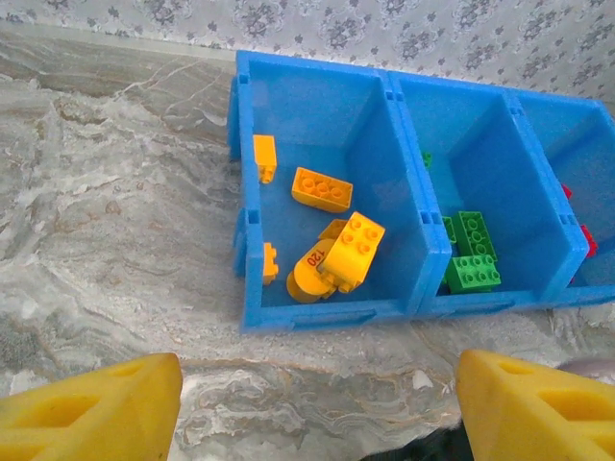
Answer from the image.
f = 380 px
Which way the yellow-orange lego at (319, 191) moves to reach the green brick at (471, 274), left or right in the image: right.
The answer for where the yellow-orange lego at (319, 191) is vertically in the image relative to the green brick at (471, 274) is up.
